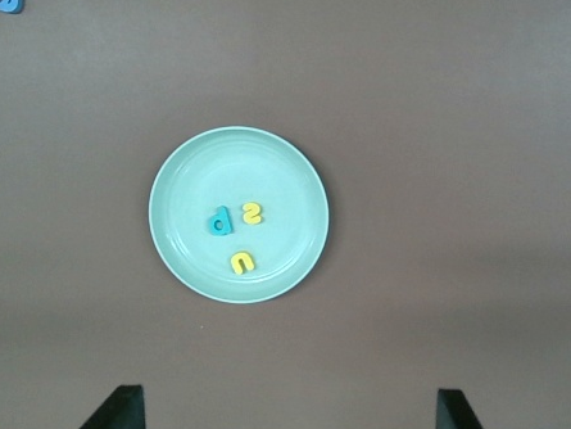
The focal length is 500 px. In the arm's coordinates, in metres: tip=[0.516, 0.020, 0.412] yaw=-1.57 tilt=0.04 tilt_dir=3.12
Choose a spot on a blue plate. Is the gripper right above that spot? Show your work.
Blue plate: pixel (226, 168)
Where the gripper would land: (315, 217)
Gap right in the picture ≈ -0.098 m
Gap up in the picture ≈ 0.054 m
Picture right, in the arm's axes = (cos(yaw), sin(yaw)) = (cos(-1.57), sin(-1.57)) = (0.001, -1.000)
Picture up, in the arm's axes = (-sin(yaw), cos(yaw)) = (1.000, 0.001)
Move = gap right × picture right + gap up × picture up = -0.098 × (0.001, -1.000) + 0.054 × (1.000, 0.001) = (0.054, 0.098) m
New position = tip + move = (0.516, 0.020) + (0.054, 0.098) = (0.570, 0.118) m
Length of the move = √(0.054² + 0.098²) = 0.112 m
Lined up (within 0.02 m)? 0.112 ≥ 0.02, so no
